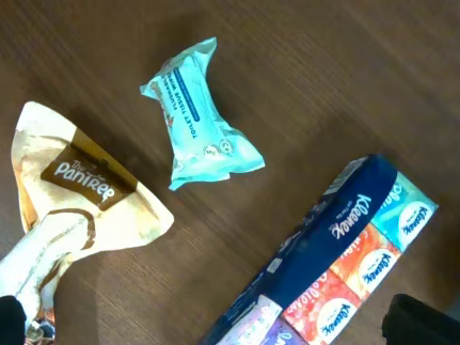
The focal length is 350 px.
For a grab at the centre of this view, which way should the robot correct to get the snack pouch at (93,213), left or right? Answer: Left
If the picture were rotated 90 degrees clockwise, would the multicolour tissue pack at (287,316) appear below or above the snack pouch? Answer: Below
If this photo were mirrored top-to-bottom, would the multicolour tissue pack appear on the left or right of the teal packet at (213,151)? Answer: Right
